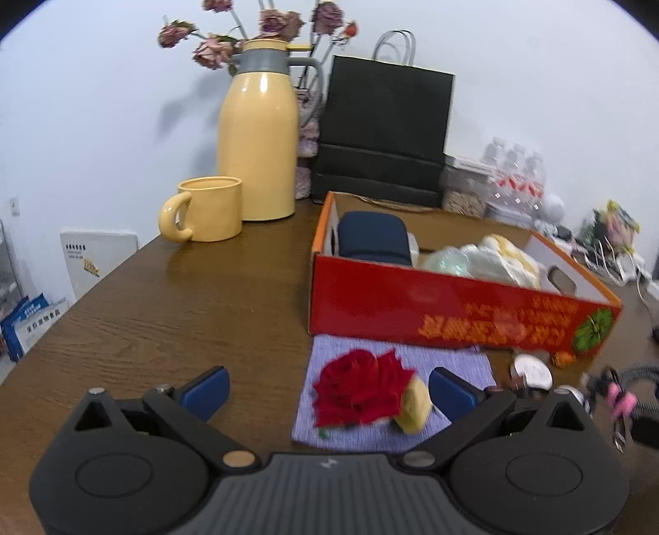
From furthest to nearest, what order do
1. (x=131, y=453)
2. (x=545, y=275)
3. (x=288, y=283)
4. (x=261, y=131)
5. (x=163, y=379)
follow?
(x=261, y=131) → (x=545, y=275) → (x=288, y=283) → (x=163, y=379) → (x=131, y=453)

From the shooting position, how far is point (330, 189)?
600 millimetres

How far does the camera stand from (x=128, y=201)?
737 millimetres

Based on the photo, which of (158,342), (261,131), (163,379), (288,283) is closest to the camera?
(163,379)

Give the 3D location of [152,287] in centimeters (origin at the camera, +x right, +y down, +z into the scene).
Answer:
(-18.6, -1.0, 28.4)

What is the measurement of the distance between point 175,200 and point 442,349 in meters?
0.34

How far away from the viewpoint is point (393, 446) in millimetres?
160

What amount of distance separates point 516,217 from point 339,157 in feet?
1.33

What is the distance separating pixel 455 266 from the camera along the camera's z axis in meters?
0.26

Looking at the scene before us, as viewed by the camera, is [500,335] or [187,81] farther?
[187,81]

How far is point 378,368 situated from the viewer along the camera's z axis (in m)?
0.16

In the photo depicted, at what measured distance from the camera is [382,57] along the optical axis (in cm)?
53.3

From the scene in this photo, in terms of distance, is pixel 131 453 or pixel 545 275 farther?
pixel 545 275

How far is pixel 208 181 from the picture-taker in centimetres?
42.0

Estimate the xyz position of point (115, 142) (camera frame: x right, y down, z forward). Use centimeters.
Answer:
(-62.7, -45.3, 64.4)

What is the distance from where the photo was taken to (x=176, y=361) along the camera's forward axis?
0.20 m

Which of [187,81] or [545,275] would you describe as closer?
[545,275]

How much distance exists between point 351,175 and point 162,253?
15.57 inches

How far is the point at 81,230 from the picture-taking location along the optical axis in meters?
0.79

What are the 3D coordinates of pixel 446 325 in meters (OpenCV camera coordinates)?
(0.091, 0.022, 0.228)

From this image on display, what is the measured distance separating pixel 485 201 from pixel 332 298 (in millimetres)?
532

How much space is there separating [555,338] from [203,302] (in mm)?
336

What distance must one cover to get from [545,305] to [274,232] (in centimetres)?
36.6
